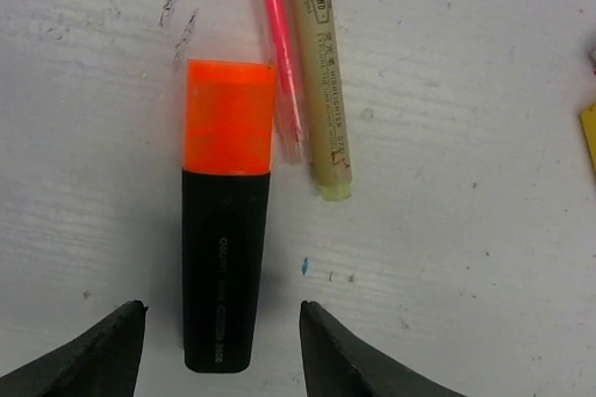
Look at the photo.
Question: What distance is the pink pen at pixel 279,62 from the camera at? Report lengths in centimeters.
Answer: Roughly 13.8 cm

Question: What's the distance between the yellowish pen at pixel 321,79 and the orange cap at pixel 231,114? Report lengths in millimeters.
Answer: Roughly 31 mm

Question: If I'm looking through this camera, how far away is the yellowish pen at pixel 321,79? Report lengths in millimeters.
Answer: Roughly 140 mm

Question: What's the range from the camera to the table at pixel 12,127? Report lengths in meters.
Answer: Roughly 0.141 m

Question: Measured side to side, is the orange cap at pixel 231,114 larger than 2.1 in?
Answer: Nope

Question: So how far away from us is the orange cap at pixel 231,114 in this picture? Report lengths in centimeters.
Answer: Roughly 13.1 cm

